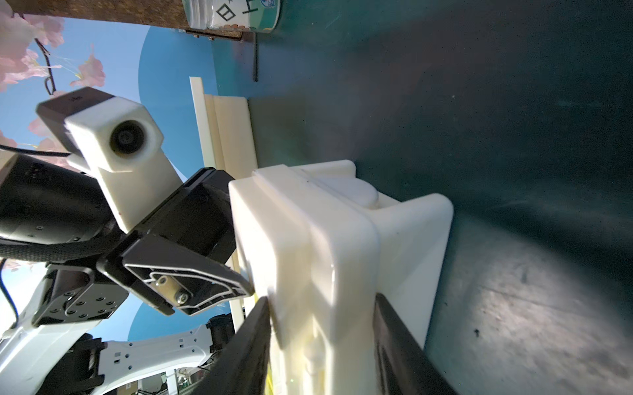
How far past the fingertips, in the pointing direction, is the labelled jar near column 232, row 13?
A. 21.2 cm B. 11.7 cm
A.
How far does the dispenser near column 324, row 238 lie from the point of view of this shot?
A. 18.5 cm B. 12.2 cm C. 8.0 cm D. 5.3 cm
C.
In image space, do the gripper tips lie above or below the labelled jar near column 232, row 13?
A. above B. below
B.
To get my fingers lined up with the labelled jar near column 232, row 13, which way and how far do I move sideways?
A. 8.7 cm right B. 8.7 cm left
B.
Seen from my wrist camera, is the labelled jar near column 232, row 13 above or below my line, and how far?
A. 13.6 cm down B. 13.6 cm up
B.
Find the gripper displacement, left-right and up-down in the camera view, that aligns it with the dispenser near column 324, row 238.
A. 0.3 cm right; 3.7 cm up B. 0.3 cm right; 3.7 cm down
A.
